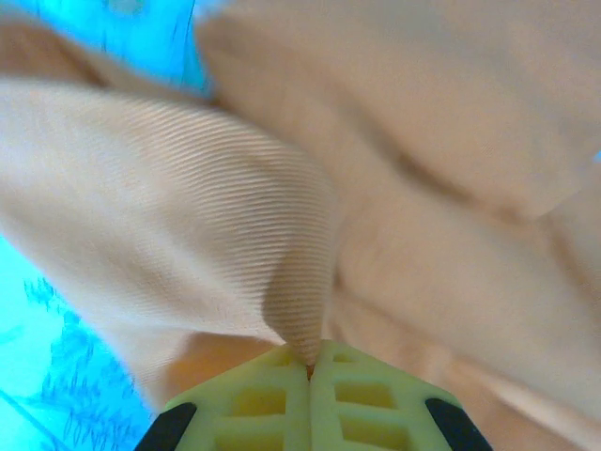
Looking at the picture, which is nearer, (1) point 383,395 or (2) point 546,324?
(1) point 383,395

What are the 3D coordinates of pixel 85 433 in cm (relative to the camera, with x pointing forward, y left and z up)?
(15.9, 9.6, -9.1)

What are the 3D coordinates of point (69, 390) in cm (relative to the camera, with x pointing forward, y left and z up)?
(15.8, 10.2, -7.2)

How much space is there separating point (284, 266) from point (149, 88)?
12.8cm

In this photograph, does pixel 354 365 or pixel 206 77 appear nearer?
pixel 354 365

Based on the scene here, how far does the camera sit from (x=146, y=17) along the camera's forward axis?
17.8 centimetres

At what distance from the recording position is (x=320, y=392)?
67 mm

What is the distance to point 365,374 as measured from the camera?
0.240 ft

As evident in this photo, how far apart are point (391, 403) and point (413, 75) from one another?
0.673 ft

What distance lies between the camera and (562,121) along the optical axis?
0.254 metres

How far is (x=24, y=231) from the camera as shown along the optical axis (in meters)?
0.152

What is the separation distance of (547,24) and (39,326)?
1.195ft

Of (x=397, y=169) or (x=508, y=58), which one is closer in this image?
(x=397, y=169)

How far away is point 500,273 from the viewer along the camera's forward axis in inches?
8.75

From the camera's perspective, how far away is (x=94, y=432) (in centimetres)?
16.0

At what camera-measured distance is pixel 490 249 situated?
0.736 ft

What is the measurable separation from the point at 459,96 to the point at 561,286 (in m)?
0.138
